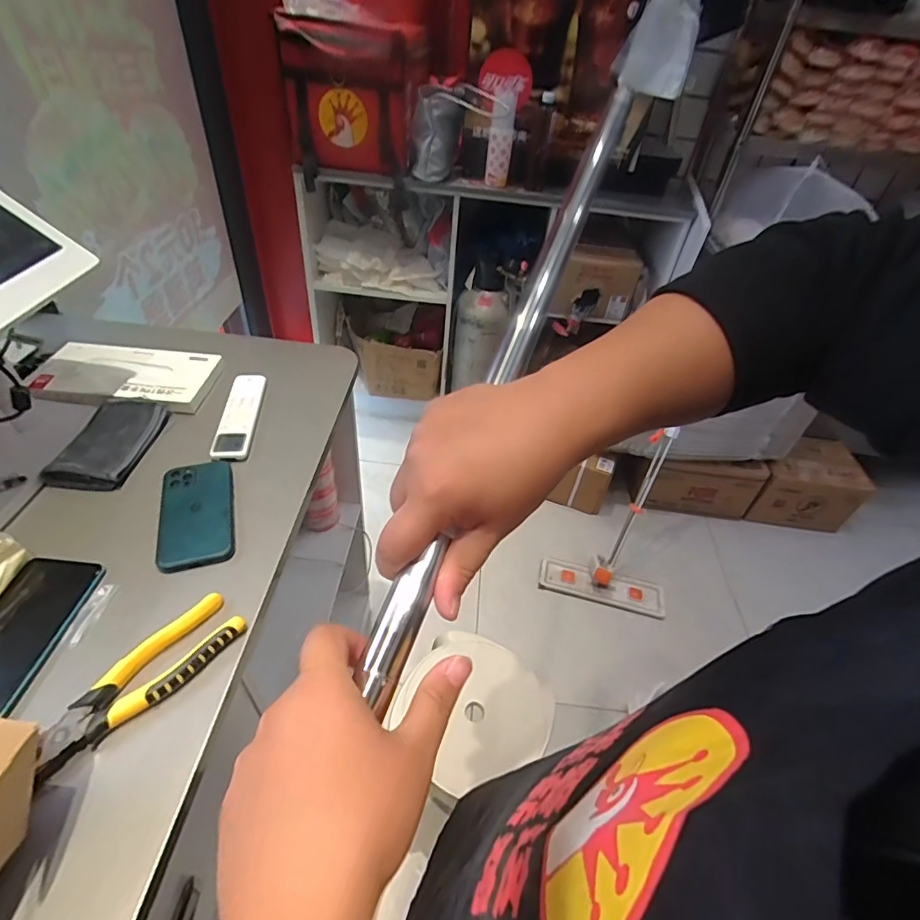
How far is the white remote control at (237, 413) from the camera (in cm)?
68.7
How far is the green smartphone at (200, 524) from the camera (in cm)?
56.6
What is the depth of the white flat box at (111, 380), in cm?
71.5
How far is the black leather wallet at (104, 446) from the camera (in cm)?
62.6
